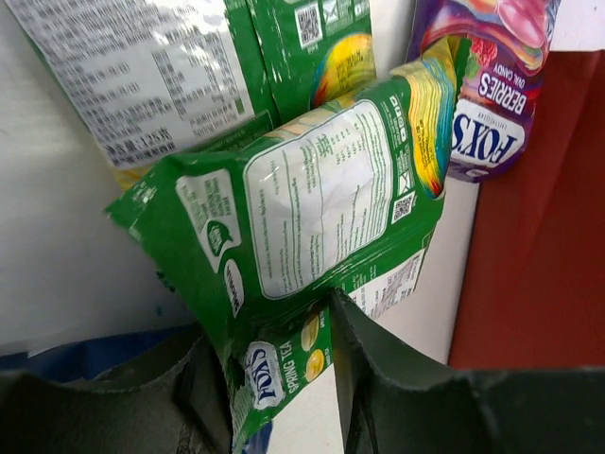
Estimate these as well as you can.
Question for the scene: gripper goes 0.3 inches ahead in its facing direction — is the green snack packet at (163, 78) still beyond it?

Yes.

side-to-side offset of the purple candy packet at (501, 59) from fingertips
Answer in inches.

4.5 to the right

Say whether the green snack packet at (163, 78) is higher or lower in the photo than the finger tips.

Higher.

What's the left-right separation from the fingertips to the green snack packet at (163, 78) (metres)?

0.032 to the left

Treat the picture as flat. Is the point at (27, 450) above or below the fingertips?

Below.

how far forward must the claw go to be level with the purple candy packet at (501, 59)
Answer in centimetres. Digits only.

12.3

